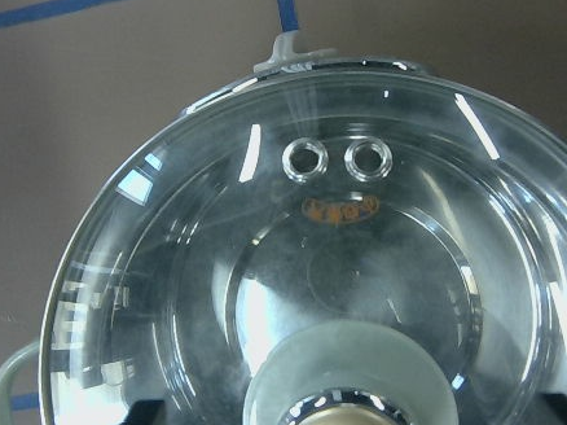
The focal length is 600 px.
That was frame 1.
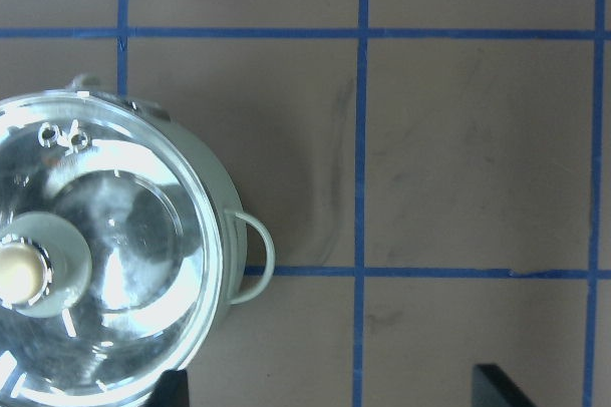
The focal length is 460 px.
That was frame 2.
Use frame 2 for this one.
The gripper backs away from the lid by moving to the right.
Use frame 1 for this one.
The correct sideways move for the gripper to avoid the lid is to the left.
